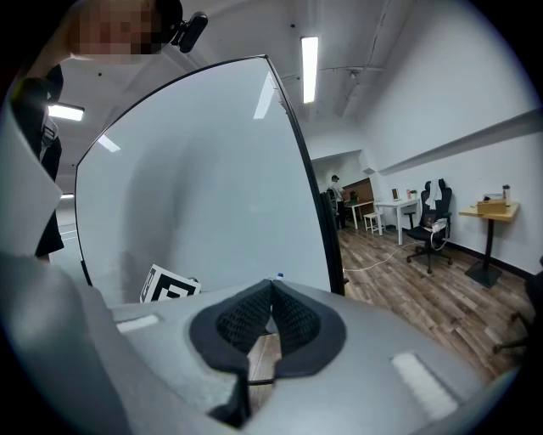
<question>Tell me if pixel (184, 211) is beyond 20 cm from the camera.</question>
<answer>yes</answer>
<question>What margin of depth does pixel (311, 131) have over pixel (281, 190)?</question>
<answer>251.2 cm</answer>
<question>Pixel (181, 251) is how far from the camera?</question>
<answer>29.6 cm</answer>
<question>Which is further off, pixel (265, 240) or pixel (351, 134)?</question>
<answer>pixel (351, 134)</answer>
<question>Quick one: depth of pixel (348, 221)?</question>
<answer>403.6 cm</answer>
